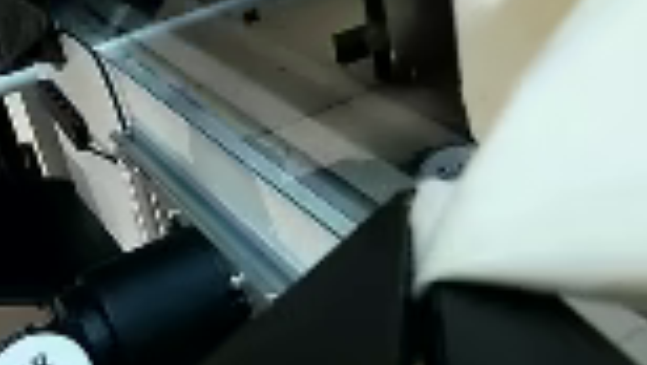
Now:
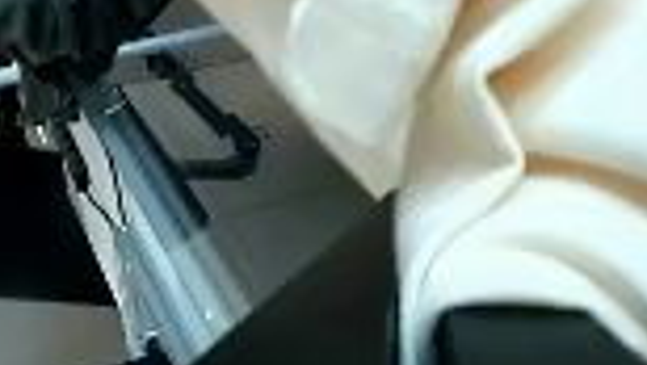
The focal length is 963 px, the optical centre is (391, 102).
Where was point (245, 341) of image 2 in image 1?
on the gripper
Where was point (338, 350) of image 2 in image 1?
on the gripper
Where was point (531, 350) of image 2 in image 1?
on the gripper
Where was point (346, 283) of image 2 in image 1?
on the gripper
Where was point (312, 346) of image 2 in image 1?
on the gripper
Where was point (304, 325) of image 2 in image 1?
on the gripper
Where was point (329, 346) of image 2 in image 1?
on the gripper
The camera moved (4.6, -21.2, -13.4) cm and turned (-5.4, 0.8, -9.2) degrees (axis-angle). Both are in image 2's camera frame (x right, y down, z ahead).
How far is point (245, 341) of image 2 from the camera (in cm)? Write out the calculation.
In image 1: it moves with the camera, so can't triangulate
Depth ≈ 10.9 cm
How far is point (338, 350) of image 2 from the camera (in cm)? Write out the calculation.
In image 1: it moves with the camera, so can't triangulate
Depth ≈ 10.7 cm
